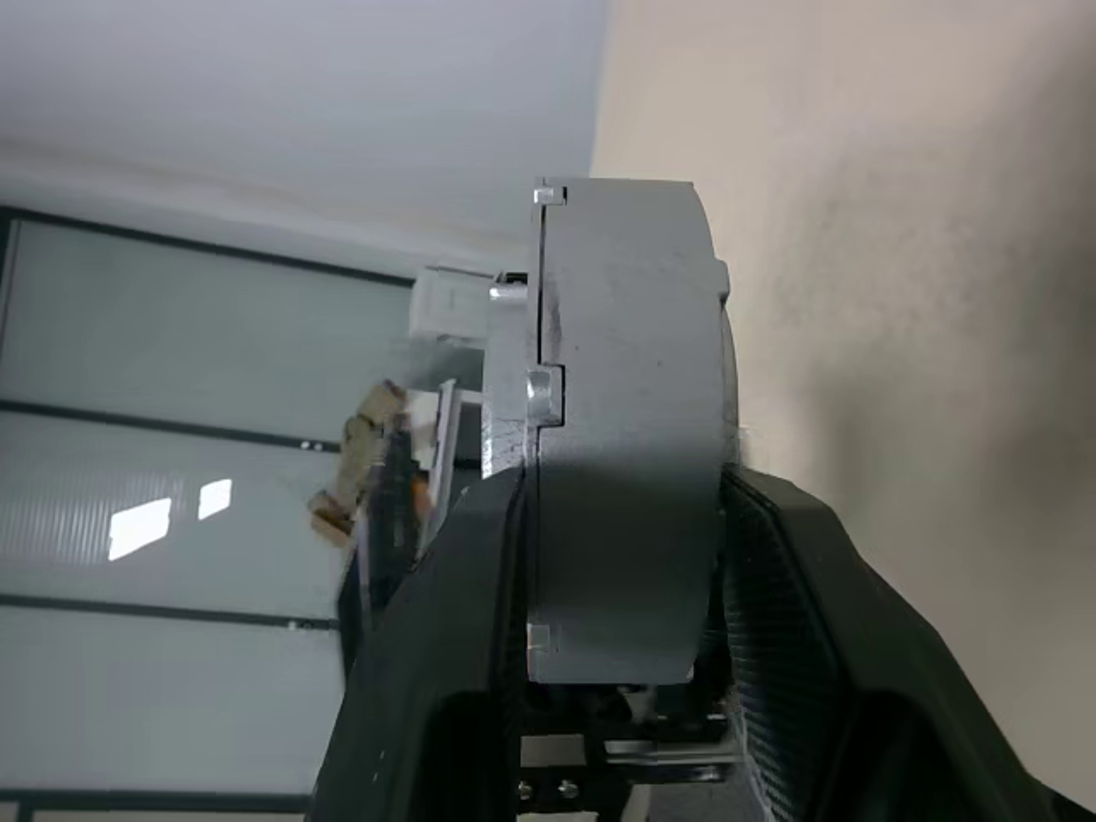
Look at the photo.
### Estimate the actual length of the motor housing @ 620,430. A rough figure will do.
0.08 m.

